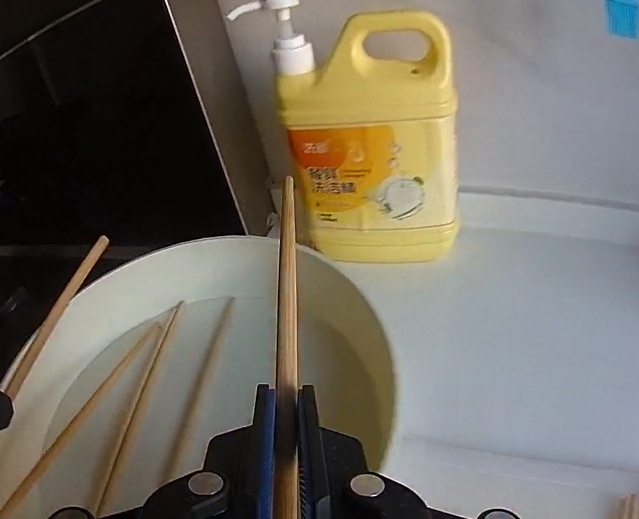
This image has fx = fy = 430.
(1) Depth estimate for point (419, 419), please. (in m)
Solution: Depth: 0.27 meters.
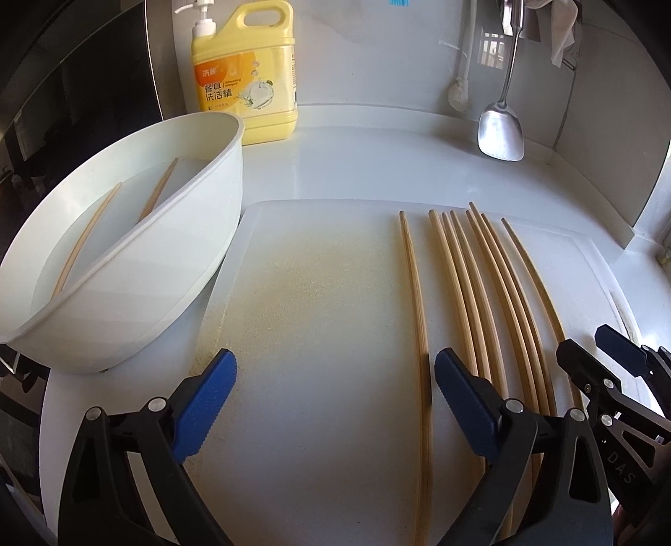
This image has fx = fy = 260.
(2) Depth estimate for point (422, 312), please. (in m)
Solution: Depth: 0.14 meters.
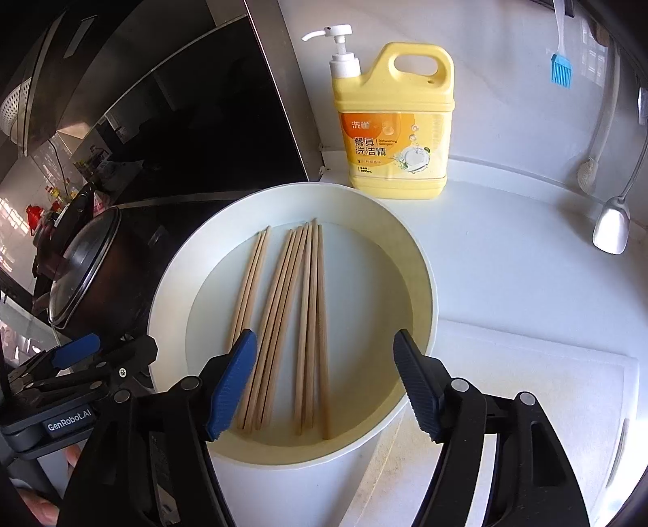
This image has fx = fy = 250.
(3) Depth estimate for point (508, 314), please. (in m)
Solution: Depth: 0.22 meters.
